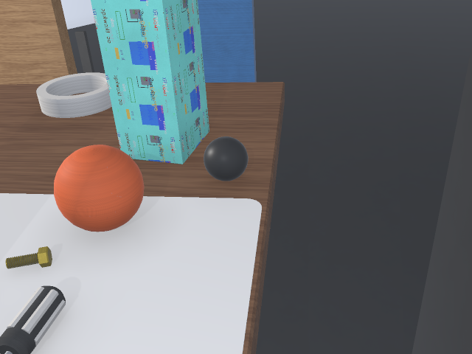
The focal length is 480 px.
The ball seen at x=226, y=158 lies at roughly 0.409 meters from the camera.
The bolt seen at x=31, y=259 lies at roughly 0.339 meters from the camera.
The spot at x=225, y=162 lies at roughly 0.409 meters from the camera.
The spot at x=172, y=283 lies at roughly 0.321 meters from the camera.
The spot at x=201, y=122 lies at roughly 0.501 meters from the camera.
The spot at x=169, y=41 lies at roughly 0.408 meters from the camera.
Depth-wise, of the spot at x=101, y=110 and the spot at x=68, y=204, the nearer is the spot at x=68, y=204.
